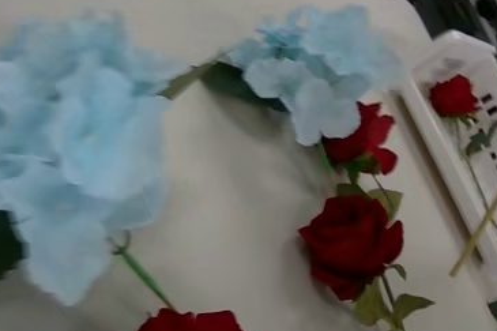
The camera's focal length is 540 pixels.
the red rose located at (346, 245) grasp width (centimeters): 8.4
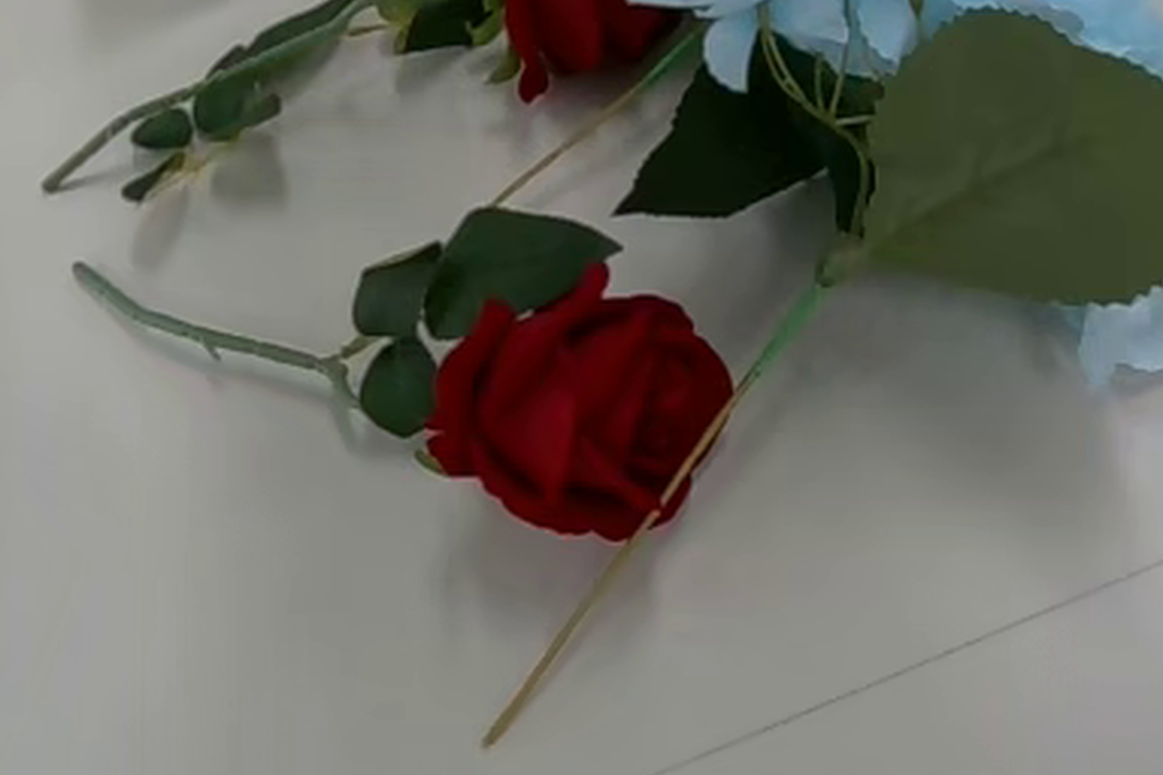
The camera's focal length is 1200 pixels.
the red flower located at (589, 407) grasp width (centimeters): 6.9
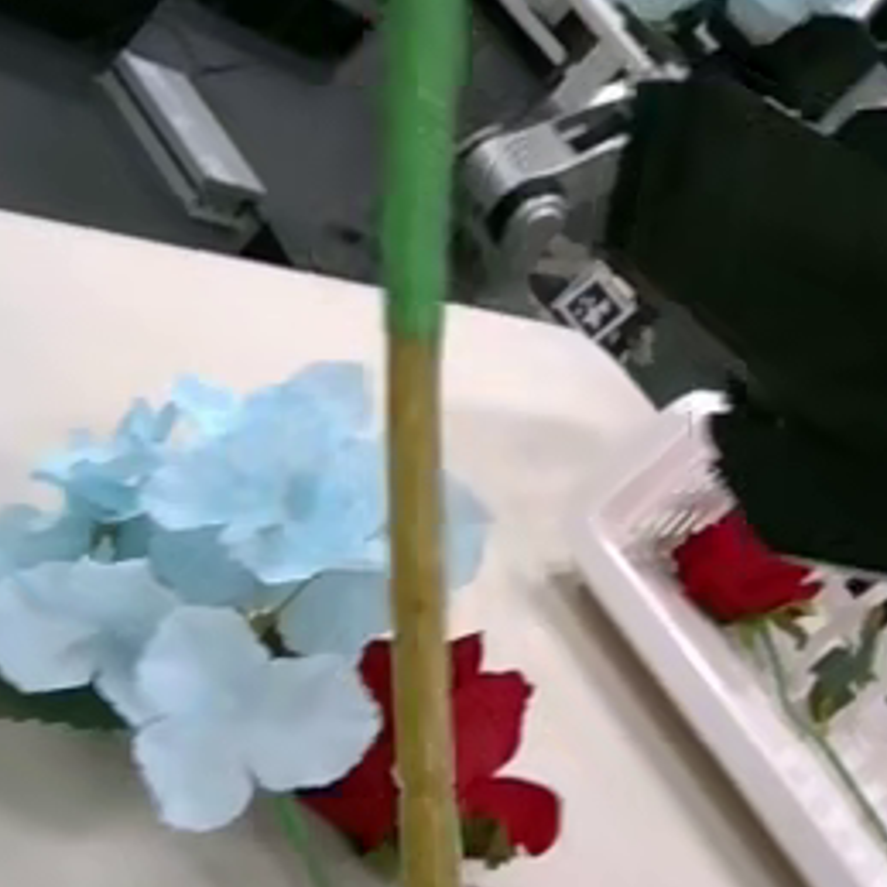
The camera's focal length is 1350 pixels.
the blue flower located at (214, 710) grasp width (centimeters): 5.6
